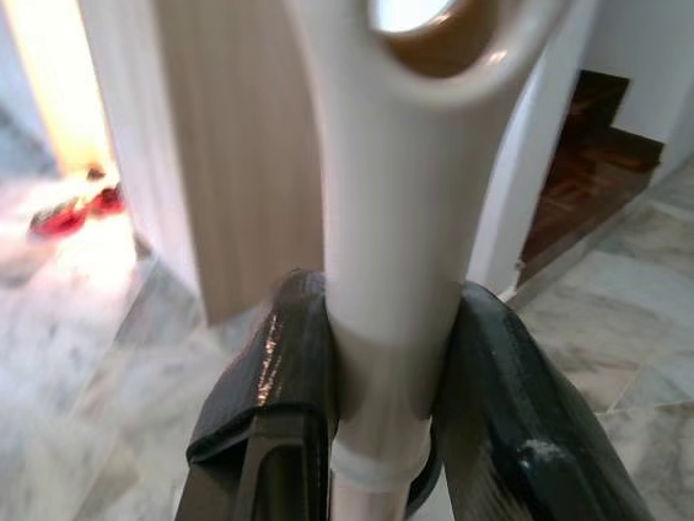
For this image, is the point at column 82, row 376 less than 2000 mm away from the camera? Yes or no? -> Yes
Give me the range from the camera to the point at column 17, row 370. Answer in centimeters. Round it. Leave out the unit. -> 110
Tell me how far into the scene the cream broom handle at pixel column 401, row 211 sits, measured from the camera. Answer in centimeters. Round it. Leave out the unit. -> 6
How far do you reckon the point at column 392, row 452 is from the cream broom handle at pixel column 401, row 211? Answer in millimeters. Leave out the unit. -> 53
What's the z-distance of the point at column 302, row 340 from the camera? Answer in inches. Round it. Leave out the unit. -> 3
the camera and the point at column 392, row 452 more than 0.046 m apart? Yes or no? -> Yes
